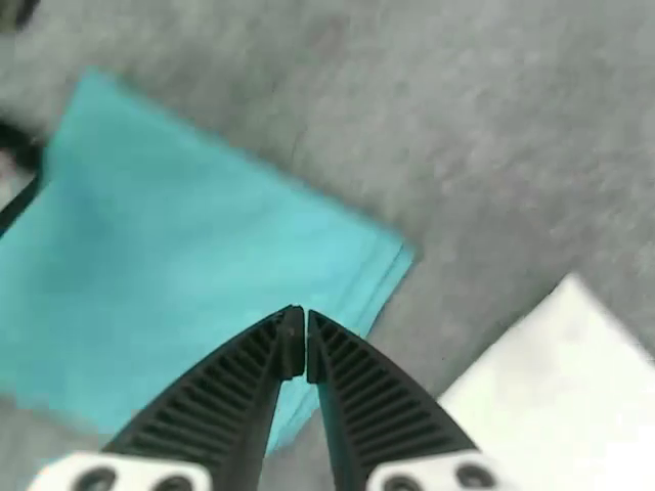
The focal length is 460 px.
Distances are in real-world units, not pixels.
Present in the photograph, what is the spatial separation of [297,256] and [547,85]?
0.158m

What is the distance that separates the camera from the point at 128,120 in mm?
227

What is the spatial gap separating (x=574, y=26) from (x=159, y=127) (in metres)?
0.218

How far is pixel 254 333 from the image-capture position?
0.119m

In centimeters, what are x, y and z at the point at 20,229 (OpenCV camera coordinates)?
(-14.9, -0.6, 23.1)

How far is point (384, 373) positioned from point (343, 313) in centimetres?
14.6

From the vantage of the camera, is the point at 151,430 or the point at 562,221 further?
the point at 562,221

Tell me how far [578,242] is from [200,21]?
230 millimetres

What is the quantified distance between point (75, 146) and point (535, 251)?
0.805 feet

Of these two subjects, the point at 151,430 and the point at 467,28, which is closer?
the point at 151,430

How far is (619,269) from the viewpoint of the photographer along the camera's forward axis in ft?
0.870

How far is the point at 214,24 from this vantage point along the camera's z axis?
0.225 meters

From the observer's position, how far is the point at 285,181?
0.239 metres

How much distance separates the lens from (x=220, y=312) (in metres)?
0.245

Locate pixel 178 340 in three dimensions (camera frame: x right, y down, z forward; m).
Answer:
(-0.076, 0.052, 0.246)

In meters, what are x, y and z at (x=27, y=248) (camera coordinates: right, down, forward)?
(-0.147, 0.003, 0.232)

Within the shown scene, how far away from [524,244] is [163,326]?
200mm

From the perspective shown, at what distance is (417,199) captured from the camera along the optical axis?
9.78 inches

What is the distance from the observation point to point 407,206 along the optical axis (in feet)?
0.815

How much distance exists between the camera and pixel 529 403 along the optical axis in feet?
0.877
